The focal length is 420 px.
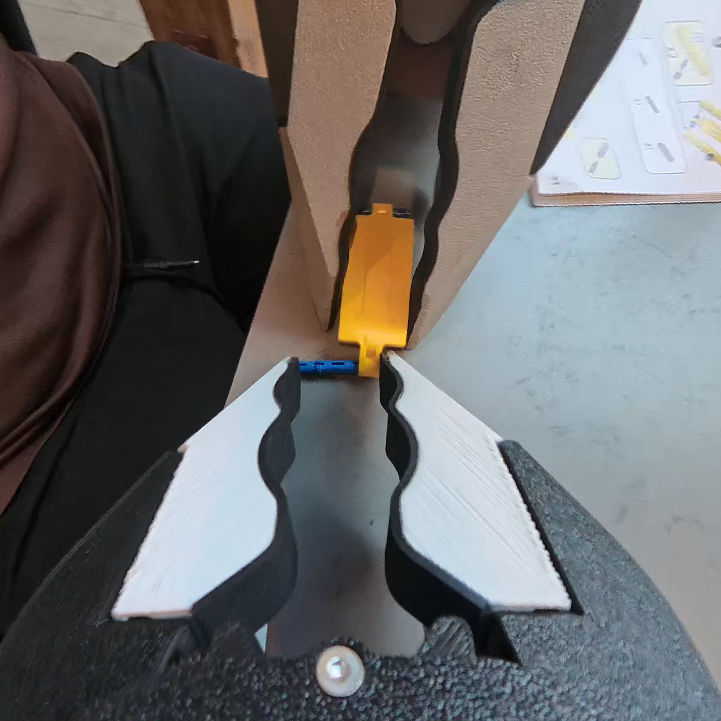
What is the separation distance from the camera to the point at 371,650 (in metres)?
0.12

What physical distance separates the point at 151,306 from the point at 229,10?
812 mm

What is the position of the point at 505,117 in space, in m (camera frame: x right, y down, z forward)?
(0.038, -0.064, 0.123)

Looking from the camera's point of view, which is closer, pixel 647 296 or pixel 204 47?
pixel 647 296

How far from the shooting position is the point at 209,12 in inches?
32.57

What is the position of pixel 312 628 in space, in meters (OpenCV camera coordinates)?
(-0.016, 0.088, 0.125)

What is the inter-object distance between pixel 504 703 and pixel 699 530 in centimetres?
14.1

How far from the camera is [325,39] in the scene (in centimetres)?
11.7

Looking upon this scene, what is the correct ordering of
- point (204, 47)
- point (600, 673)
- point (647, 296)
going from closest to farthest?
1. point (600, 673)
2. point (647, 296)
3. point (204, 47)

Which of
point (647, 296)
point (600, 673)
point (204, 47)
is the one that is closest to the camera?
point (600, 673)

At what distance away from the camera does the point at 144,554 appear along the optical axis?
0.07 metres

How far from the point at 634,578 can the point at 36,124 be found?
31.0cm

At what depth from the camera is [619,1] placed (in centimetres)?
11.3

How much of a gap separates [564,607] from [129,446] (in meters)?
0.23

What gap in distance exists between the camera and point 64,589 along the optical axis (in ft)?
0.19

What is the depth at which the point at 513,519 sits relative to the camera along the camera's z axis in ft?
0.25

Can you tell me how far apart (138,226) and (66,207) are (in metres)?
0.06

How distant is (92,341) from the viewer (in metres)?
0.24

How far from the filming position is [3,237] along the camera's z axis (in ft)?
0.64

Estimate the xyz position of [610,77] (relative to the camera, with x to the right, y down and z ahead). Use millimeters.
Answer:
(111, -124, 209)

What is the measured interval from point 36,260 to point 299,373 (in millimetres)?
165
